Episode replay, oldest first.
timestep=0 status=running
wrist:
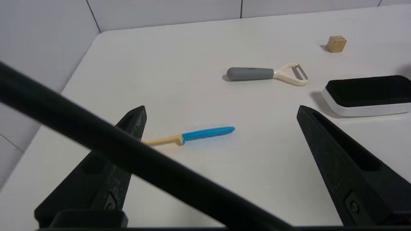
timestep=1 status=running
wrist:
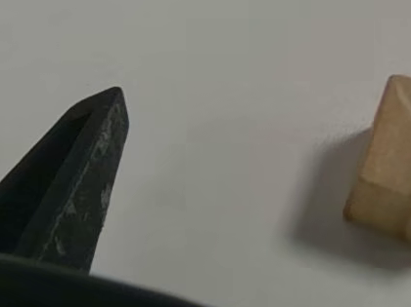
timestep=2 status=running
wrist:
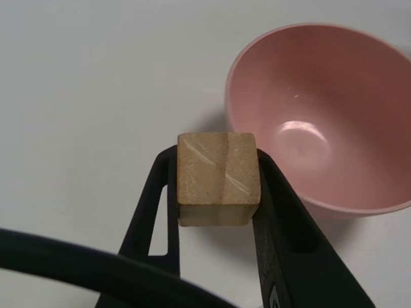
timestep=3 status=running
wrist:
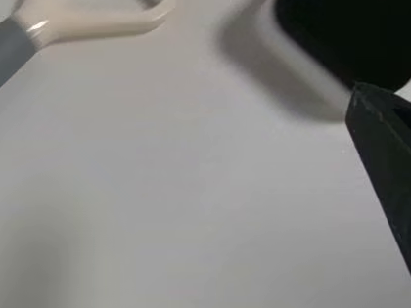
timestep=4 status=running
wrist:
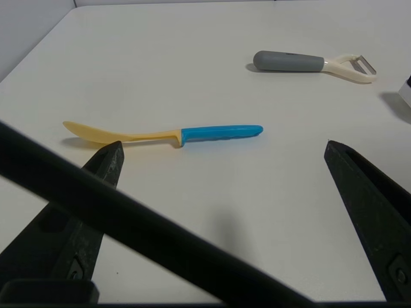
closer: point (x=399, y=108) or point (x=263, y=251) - Point (x=263, y=251).
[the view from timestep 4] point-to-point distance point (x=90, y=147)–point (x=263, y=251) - 17.7 cm.
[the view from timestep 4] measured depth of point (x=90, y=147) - 25.6 cm.
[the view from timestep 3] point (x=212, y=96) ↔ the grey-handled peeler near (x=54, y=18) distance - 7.0 cm.
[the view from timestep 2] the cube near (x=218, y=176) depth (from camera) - 12.5 cm.
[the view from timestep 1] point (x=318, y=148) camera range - 14.9 cm.
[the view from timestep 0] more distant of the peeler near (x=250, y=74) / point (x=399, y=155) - The peeler near (x=250, y=74).
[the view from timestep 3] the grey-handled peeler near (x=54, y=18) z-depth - 24.3 cm.
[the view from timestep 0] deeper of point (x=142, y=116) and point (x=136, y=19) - Point (x=136, y=19).
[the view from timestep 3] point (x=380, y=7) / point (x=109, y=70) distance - 10.2 cm.
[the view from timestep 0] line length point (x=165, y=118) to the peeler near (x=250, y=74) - 17.1 cm.
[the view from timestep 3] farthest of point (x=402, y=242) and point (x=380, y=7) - Point (x=380, y=7).
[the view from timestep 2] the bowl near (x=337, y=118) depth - 28.5 cm.
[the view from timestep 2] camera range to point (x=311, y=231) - 9.9 cm.
